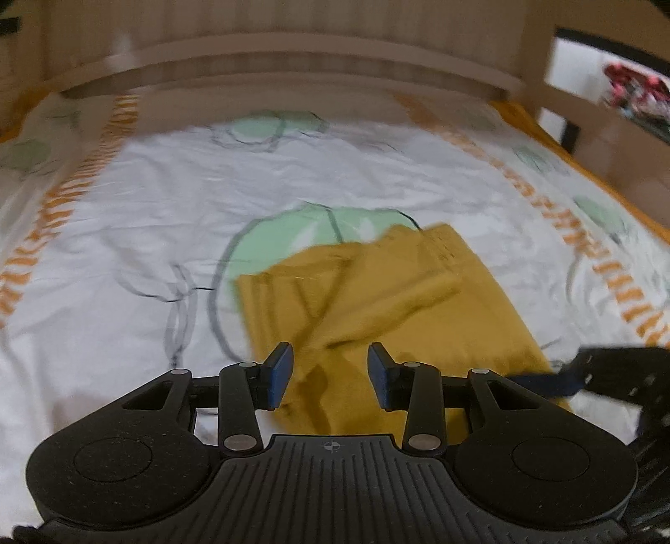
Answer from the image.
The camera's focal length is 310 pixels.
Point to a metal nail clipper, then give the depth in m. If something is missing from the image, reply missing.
missing

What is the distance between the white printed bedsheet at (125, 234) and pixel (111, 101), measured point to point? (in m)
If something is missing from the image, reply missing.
About 0.677 m

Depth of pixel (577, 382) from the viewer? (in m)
About 0.126 m

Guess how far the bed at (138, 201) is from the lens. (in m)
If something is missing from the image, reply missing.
About 0.356 m

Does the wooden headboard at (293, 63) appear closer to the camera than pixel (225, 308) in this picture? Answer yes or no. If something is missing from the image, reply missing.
No

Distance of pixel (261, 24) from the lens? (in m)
About 0.689 m

